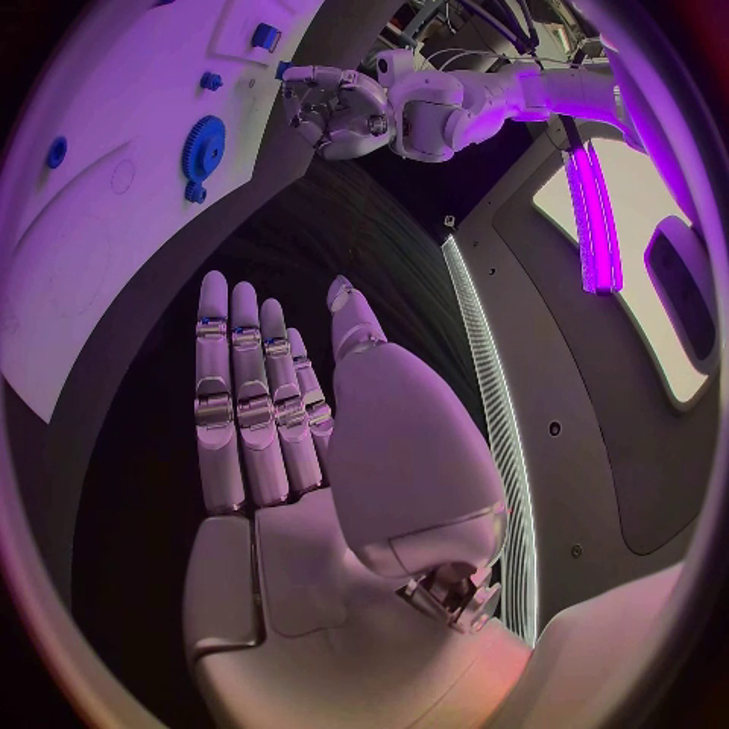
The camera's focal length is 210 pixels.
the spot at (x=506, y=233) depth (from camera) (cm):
168.3
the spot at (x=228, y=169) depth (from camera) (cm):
19.1
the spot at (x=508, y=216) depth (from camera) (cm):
170.4
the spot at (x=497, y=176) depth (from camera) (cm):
191.8
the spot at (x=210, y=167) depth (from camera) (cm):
15.1
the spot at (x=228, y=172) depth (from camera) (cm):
19.5
